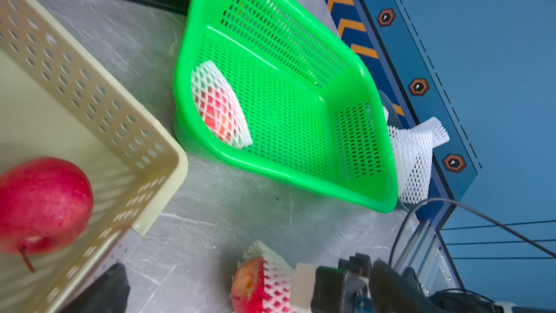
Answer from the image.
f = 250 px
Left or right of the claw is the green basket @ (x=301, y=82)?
right
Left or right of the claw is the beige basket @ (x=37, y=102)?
left
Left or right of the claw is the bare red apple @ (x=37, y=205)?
left
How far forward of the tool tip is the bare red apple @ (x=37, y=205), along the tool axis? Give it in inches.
2 inches
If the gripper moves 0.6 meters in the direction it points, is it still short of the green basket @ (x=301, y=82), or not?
no
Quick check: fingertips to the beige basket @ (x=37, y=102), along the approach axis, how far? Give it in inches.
6 inches
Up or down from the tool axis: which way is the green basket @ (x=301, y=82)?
down
